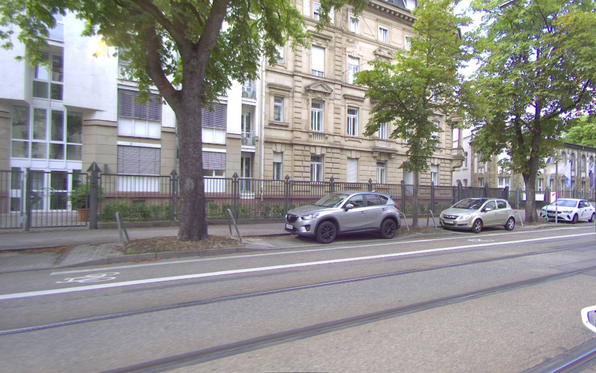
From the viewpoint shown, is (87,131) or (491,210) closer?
(491,210)

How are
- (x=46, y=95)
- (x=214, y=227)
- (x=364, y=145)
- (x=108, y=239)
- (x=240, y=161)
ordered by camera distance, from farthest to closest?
(x=364, y=145)
(x=240, y=161)
(x=46, y=95)
(x=214, y=227)
(x=108, y=239)

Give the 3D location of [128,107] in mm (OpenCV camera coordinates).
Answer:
(-9481, -4299, 16826)

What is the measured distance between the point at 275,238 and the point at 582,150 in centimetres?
5190

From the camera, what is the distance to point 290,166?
21.4 metres

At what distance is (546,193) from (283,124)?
2536 centimetres

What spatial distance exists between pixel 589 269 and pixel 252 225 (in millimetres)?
10251

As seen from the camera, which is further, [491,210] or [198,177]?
[491,210]

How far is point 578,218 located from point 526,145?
6.84m

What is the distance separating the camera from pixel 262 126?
20.4m

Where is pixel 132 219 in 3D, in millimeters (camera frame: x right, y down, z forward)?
(-6457, 1132, 11727)

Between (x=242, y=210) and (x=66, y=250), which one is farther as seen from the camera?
(x=242, y=210)

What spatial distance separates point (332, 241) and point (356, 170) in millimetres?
14955

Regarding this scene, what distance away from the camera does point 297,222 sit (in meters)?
9.83

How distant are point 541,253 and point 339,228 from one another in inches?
214

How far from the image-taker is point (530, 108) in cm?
1569

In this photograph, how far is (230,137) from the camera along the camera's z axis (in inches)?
764

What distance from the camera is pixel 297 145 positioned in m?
21.4

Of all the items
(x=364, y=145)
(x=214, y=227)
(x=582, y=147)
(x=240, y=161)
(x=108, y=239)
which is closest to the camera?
(x=108, y=239)

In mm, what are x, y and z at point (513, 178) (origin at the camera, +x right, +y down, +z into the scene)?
(24139, -1074, 34567)

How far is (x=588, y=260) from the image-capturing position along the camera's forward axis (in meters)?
7.06

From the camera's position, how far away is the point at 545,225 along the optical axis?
15447 millimetres

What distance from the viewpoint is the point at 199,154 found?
863 centimetres
